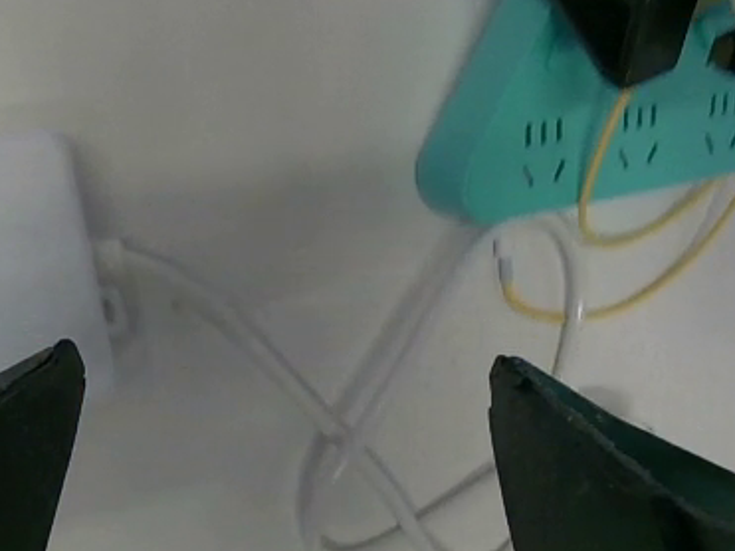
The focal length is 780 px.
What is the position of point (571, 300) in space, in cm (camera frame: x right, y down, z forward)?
(8.3, 1.0, 32.5)

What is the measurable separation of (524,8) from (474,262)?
9.3cm

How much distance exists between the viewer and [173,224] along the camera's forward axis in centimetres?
24.9

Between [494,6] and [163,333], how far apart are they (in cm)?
17.2

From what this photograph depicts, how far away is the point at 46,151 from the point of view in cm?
22.0

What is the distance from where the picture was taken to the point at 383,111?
279mm

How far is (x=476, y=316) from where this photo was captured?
305 mm

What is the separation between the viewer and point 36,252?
21.8 cm

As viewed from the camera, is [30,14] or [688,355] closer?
[30,14]

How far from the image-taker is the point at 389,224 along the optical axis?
0.284m

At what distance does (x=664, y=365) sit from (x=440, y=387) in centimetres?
11.6

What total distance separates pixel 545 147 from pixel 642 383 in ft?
0.424

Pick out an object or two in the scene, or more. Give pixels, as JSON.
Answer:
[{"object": "yellow cable", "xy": [648, 230]}]

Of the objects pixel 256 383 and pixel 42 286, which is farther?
pixel 256 383

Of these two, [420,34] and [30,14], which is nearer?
[30,14]

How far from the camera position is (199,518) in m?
0.261

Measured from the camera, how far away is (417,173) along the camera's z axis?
28.7cm

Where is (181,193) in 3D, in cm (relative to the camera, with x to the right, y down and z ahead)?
(-6.1, -2.7, 24.9)
